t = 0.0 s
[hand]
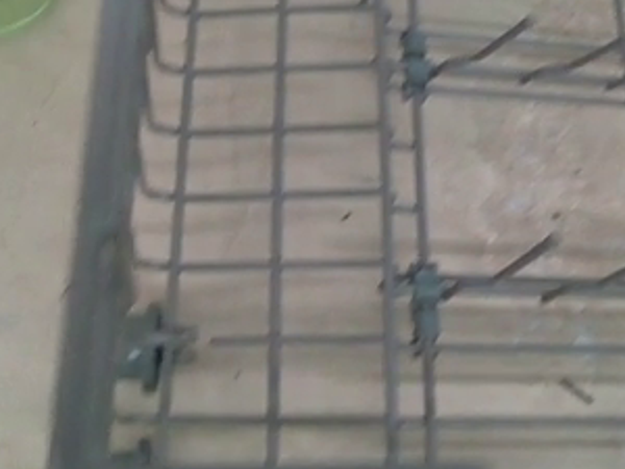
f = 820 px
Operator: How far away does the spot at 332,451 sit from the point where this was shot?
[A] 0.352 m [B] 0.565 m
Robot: [A] 0.352 m
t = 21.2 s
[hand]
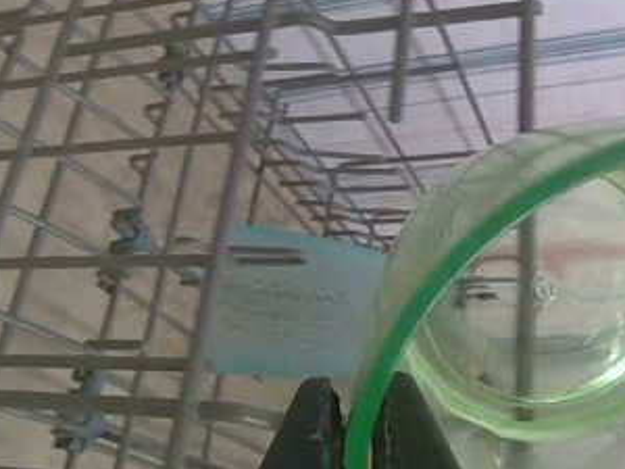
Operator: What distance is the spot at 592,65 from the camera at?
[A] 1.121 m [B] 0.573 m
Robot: [B] 0.573 m
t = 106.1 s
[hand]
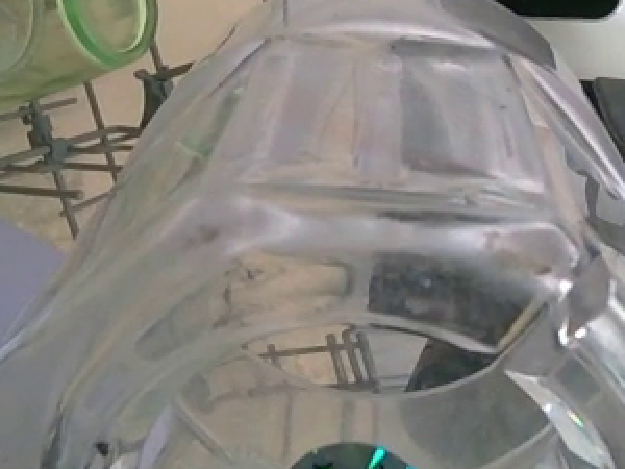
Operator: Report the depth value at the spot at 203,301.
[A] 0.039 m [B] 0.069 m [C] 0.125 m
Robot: [B] 0.069 m
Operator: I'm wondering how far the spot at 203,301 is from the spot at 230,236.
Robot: 0.006 m.
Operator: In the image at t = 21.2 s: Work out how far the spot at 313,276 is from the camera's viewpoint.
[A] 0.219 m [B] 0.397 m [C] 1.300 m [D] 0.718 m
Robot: [B] 0.397 m
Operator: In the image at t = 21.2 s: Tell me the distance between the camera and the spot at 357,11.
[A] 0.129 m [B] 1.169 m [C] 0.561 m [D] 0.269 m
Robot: [C] 0.561 m
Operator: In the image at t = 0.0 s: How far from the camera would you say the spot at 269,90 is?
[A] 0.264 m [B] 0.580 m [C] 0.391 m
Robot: [C] 0.391 m
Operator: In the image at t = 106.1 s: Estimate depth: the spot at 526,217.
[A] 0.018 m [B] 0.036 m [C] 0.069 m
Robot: [C] 0.069 m
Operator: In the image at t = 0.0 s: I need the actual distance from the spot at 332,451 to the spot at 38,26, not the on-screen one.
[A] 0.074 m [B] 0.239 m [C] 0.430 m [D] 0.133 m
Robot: [B] 0.239 m
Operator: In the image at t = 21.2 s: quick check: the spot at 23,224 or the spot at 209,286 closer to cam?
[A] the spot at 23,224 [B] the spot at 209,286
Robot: [B] the spot at 209,286
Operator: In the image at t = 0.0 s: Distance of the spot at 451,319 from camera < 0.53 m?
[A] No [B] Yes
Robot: [B] Yes
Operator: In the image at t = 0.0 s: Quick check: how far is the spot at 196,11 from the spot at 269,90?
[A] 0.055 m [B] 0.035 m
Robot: [A] 0.055 m
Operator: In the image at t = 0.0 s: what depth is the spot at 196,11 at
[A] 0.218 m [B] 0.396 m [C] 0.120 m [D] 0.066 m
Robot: [B] 0.396 m
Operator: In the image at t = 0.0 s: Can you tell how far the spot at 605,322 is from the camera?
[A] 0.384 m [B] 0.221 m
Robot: [A] 0.384 m
